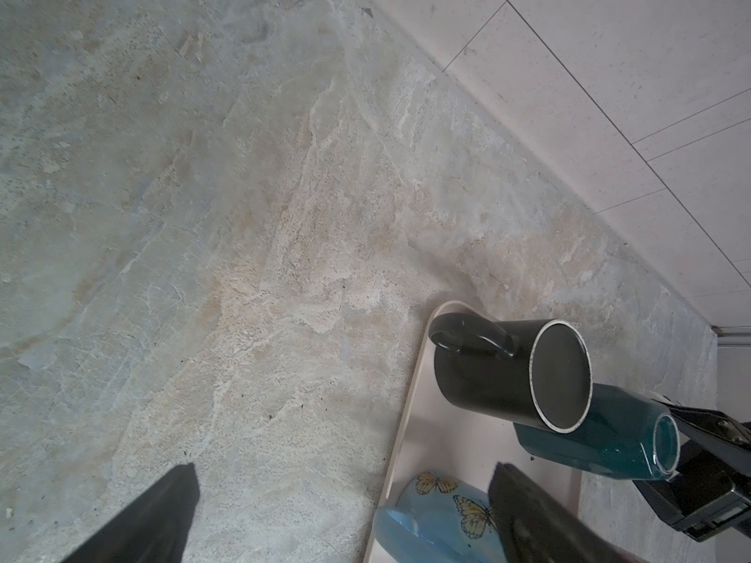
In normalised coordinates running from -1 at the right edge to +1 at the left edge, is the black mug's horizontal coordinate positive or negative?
negative
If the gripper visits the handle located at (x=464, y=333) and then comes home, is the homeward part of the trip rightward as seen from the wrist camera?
no
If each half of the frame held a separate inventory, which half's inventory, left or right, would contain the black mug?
right
